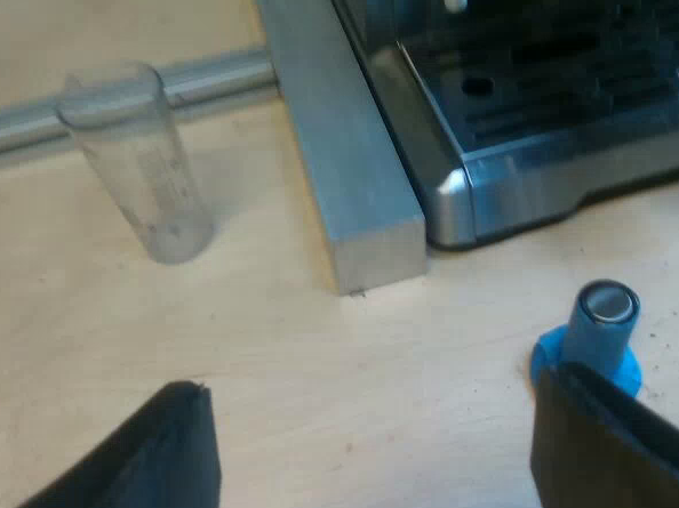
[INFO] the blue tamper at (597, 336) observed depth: 28.8 centimeters.
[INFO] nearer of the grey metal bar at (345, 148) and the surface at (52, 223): The grey metal bar at (345, 148).
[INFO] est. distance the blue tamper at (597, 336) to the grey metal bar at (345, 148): 17.6 centimeters.
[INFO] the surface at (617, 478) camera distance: 8.2 centimeters.
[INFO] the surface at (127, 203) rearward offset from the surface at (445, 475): 5.8 centimeters.
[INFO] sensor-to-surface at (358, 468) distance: 32.6 centimeters.
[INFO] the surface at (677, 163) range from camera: 39.0 centimeters.
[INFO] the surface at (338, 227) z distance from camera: 35.9 centimeters.
